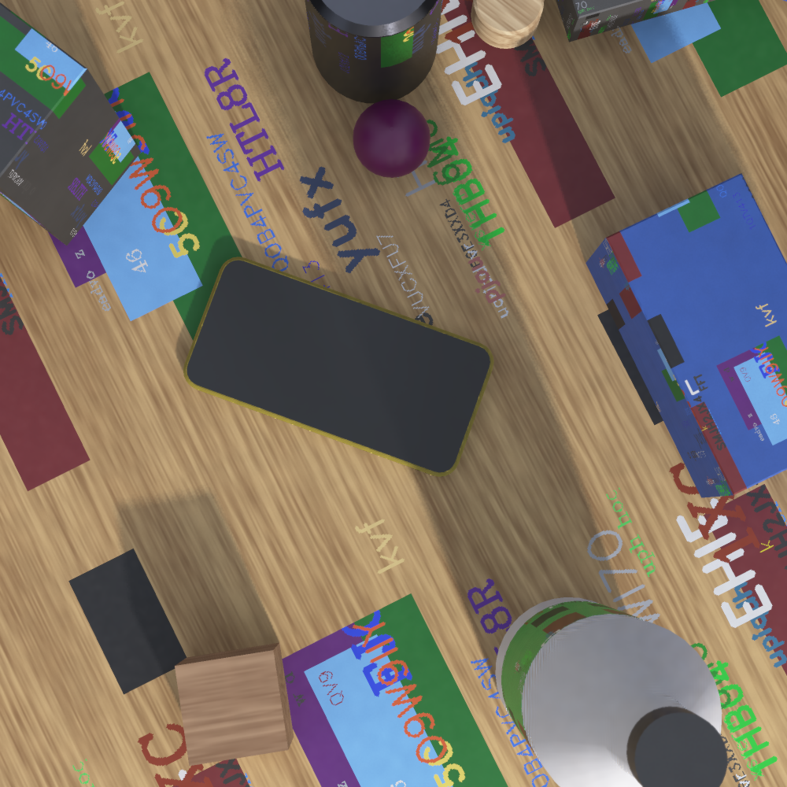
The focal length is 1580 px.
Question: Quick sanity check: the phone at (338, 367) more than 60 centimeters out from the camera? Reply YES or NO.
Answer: YES

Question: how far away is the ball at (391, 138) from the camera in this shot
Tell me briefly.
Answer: 79.1 centimeters.

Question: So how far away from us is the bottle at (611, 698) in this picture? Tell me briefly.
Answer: 57.7 centimeters or so.

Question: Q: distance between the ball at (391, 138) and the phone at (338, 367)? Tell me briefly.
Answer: My estimate is 11.9 centimeters.

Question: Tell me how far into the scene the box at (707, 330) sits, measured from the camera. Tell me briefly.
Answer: It's about 74.7 centimeters away.

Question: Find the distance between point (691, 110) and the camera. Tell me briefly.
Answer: Looks like 83.3 centimeters.

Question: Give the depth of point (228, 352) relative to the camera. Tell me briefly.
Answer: 81.2 centimeters from the camera.

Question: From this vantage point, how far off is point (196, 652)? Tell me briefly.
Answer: I'd say 80.8 centimeters.

